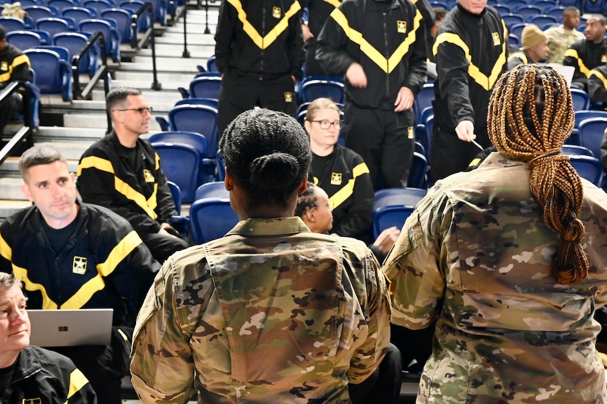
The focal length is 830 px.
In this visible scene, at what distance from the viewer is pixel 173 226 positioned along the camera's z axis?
4703 millimetres

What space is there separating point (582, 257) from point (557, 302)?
13 cm

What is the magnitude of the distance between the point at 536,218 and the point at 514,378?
380mm

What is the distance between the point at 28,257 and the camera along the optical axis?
3304mm

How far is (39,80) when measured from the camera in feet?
26.2

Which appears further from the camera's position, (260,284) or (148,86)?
(148,86)

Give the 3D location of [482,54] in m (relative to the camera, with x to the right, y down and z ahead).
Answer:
(1.01, -0.83, 4.69)

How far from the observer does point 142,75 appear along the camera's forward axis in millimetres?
9657

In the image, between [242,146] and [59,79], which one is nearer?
[242,146]

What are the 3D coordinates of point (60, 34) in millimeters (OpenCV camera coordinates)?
(-2557, -1760, 9057)

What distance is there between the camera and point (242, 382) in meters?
1.70

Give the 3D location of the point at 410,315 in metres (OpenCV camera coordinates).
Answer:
(0.26, 0.28, 2.01)

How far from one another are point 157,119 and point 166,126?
0.47 ft

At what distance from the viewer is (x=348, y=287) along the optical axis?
1.73 m

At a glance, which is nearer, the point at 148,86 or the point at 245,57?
the point at 245,57

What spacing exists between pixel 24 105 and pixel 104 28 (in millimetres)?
3117

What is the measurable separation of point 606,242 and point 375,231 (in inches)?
95.9

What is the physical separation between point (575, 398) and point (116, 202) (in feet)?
9.58

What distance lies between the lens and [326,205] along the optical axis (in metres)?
2.86

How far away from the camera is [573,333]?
6.36ft

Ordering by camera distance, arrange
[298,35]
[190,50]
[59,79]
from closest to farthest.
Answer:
[298,35]
[59,79]
[190,50]

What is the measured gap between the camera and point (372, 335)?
1.83 meters

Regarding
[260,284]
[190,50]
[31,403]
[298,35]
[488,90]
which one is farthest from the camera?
[190,50]
